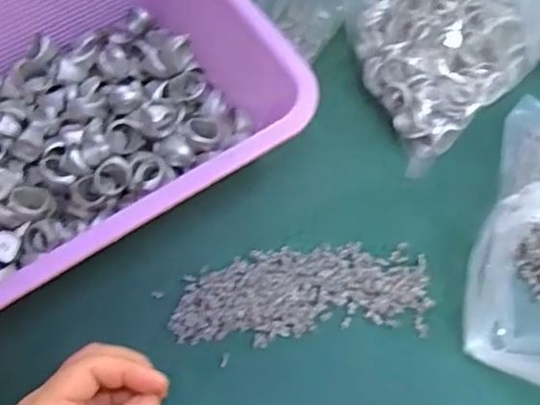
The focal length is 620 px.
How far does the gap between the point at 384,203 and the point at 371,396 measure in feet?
0.442

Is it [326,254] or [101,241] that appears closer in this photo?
[101,241]

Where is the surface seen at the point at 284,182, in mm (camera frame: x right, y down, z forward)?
(10, -15, 457)

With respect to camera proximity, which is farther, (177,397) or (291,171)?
(291,171)

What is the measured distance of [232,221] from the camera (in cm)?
44.1

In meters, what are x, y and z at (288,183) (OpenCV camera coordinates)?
(0.013, -0.014, 0.457)

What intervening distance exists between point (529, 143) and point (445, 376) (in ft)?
0.614

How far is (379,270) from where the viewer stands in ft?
1.419

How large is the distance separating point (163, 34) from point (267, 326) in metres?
0.241

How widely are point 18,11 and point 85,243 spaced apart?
0.214 m

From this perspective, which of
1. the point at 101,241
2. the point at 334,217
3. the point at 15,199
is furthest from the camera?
the point at 334,217

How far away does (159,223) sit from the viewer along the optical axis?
421mm

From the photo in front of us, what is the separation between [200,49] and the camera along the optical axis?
46.4 centimetres

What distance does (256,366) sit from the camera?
403 millimetres

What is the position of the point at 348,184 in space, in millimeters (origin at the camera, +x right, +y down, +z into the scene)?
(56, -14, 461)

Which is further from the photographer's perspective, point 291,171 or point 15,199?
point 291,171

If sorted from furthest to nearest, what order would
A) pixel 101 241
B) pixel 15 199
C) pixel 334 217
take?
pixel 334 217, pixel 15 199, pixel 101 241

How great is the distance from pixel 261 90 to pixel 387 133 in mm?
110

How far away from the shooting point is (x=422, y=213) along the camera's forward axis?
457 mm

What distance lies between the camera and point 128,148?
1.434 ft

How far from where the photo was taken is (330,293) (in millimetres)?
423

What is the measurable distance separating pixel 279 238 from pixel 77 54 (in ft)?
0.673

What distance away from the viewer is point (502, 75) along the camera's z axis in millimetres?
464
